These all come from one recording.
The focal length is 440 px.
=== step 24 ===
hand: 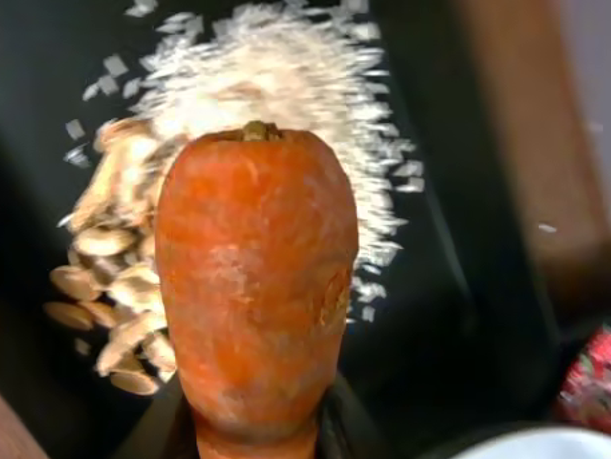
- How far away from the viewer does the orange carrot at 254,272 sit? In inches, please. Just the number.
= 2.3
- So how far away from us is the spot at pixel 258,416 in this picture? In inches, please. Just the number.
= 2.7
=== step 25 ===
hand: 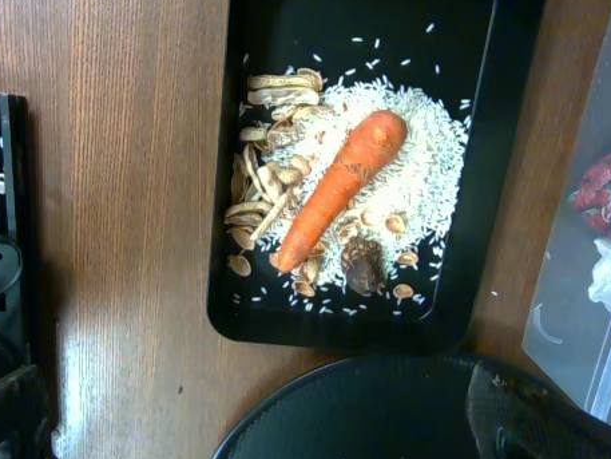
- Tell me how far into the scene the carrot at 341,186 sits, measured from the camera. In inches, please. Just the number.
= 11.7
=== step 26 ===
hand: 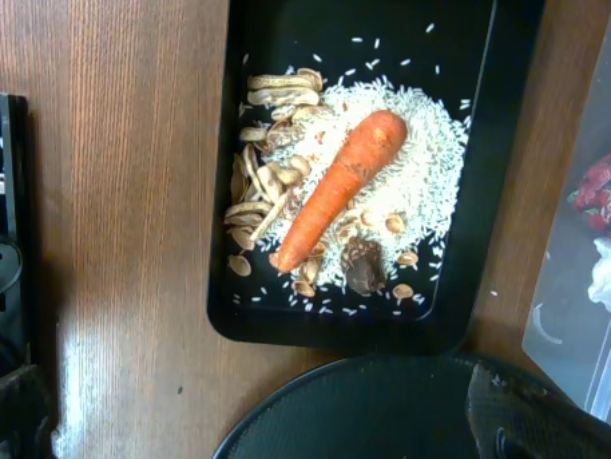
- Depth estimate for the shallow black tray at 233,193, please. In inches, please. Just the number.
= 12.6
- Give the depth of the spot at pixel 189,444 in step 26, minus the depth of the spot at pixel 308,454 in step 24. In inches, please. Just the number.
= 11.4
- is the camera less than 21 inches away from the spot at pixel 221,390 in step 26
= Yes
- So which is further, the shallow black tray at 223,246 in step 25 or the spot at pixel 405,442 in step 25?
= spot at pixel 405,442 in step 25
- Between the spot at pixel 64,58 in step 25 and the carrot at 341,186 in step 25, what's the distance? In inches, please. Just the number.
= 8.3
